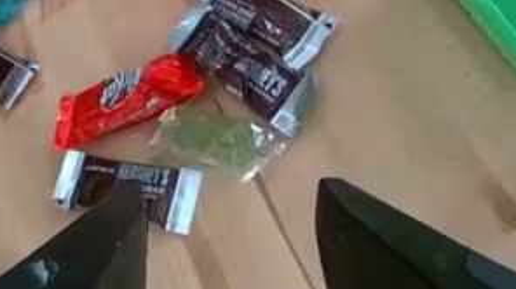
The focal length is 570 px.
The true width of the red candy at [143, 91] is 3.0 centimetres.
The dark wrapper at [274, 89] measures 2.6 centimetres across.
